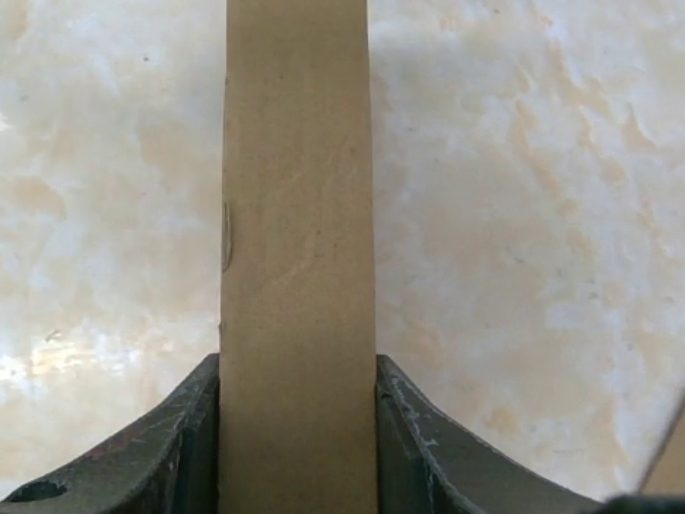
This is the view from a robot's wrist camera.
Prompt: Which one's nearer, the spot at pixel (606, 200) or the spot at pixel (208, 422)?
Response: the spot at pixel (208, 422)

Prompt: distance camera the spot at pixel (612, 168)
Response: 12.0 in

Prompt: distance from camera to the spot at pixel (663, 254)?
Response: 11.9 in

Prompt: Camera distance of the spot at pixel (174, 370)?
Response: 9.7 in

Prompt: Quick check: how far is the spot at pixel (174, 370) from the spot at pixel (612, 168)?
Response: 8.7 in

Prompt: What distance separates the spot at pixel (16, 500) from the camera?
Response: 2.6 in

Prompt: What's the as-the-crow-flies distance from the spot at pixel (16, 500) to the spot at pixel (568, 152)?
Response: 11.2 in

Prompt: Estimate how far from the lens the spot at pixel (568, 152) is.
Response: 11.9 in

